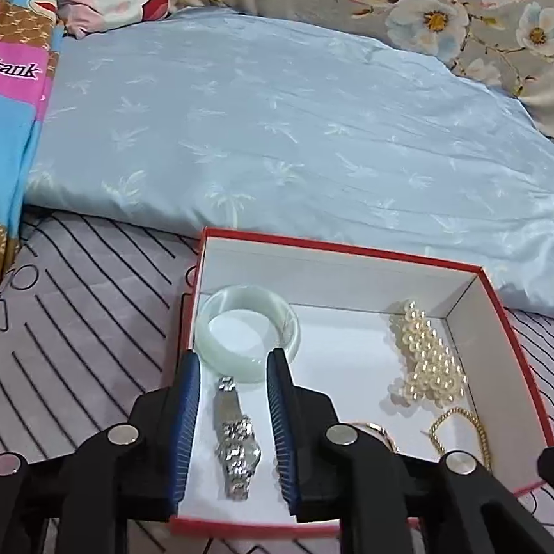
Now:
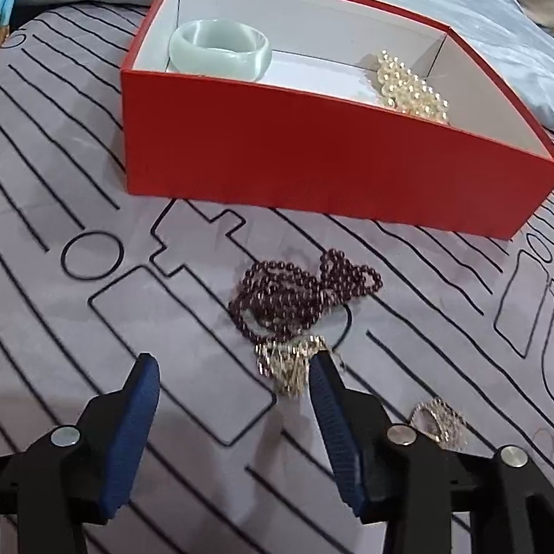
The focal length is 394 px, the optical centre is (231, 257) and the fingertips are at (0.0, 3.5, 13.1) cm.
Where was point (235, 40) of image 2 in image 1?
[263, 309]
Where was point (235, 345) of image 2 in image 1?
out of view
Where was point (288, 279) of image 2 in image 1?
out of view
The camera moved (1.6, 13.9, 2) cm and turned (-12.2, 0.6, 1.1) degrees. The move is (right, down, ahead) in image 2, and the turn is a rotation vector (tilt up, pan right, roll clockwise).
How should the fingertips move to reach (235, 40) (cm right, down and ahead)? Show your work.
Same point in image 1: (263, 309)
Lens distortion: too large to triangulate
Depth by eye: about 26.6 cm
Right of the camera: about 0.3 cm
Down from the camera: about -16.4 cm
From the fingertips = (right, down, depth) - fingertips = (0.3, -16.4, 26.6) - (0.0, 3.5, 13.1) = (0.3, -19.9, 13.5) cm
Would closing now pinch that exact spot? no
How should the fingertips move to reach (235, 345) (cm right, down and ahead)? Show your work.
Same point in image 1: out of view, so can't triangulate
Depth by eye: about 14.6 cm
Right of the camera = (x - centre x) * depth / focal length = (235 - 231) * 14.6 / 394 = 0.1 cm
Down from the camera = (y - centre y) * depth / focal length = (345 - 257) * 14.6 / 394 = 3.3 cm
From the fingertips = (right, down, depth) - fingertips = (0.1, 3.3, 14.6) - (0.0, 3.5, 13.1) = (0.1, -0.2, 1.5) cm
Would closing now pinch that exact spot? no
